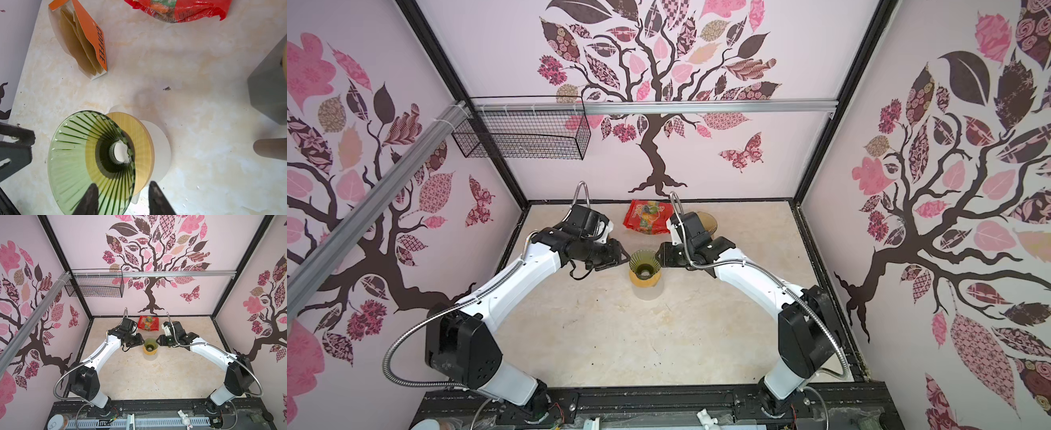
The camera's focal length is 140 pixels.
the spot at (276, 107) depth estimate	0.183 m
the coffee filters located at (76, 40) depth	0.272 m
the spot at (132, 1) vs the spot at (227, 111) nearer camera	The spot at (227, 111)
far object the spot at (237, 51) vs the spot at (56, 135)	The spot at (237, 51)
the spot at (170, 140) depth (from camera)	0.255 m
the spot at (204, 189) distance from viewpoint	0.229 m
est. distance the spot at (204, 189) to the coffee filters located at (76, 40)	0.329 m
